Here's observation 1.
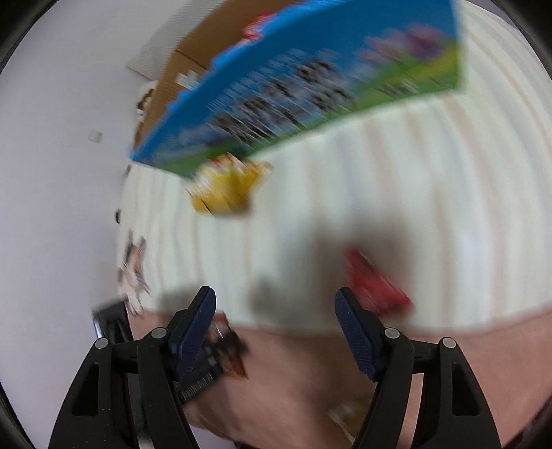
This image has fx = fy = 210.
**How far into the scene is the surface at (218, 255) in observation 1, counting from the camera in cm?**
Somewhere near 24.2 cm.

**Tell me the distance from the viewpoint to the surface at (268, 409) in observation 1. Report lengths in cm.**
It's roughly 18.7 cm from the lens.

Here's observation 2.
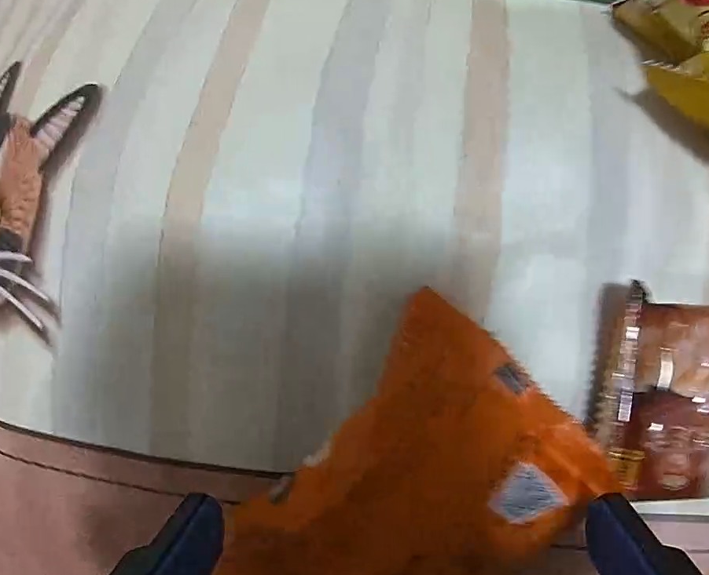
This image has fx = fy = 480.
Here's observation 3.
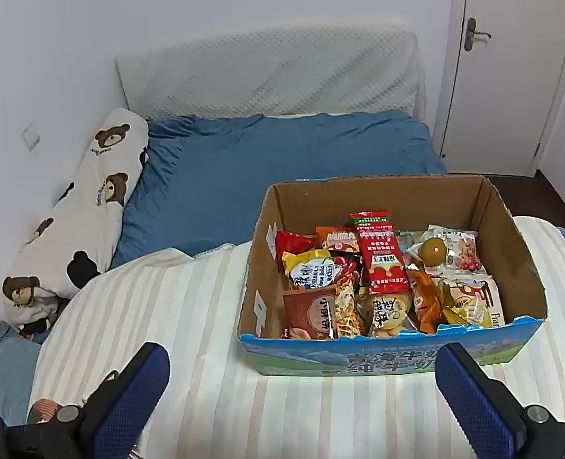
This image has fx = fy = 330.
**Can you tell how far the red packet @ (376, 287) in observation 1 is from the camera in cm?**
Close to 13.8 cm.

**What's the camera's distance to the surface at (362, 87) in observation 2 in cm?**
The surface at (362, 87) in observation 2 sits about 13.0 cm away.

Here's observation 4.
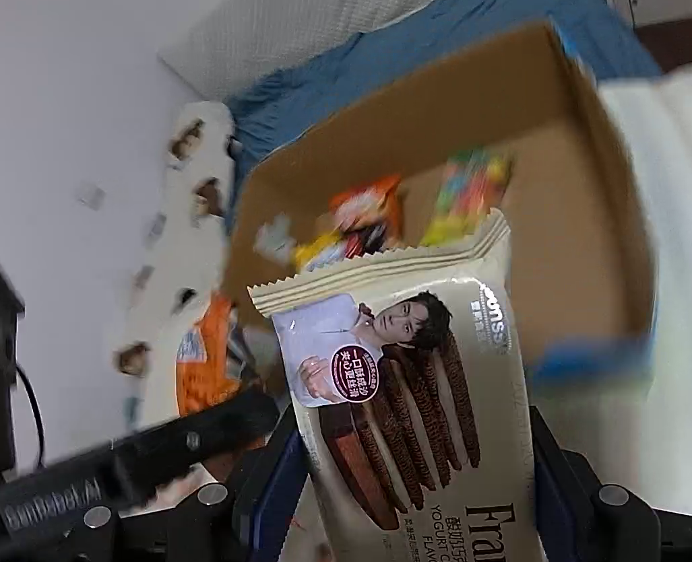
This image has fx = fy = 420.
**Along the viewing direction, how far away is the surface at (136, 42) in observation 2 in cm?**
I'd say 15.4 cm.

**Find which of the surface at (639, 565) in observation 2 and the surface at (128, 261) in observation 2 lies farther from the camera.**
Looks like the surface at (128, 261) in observation 2.

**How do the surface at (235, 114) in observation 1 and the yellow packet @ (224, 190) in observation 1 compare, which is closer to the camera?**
That's the surface at (235, 114) in observation 1.

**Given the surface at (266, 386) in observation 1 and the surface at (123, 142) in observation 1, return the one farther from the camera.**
Looks like the surface at (123, 142) in observation 1.

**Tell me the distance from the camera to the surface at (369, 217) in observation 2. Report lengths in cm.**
Its depth is about 12.4 cm.

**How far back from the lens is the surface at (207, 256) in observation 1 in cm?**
25.2 cm.

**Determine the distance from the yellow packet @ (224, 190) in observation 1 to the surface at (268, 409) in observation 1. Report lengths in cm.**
~26.0 cm

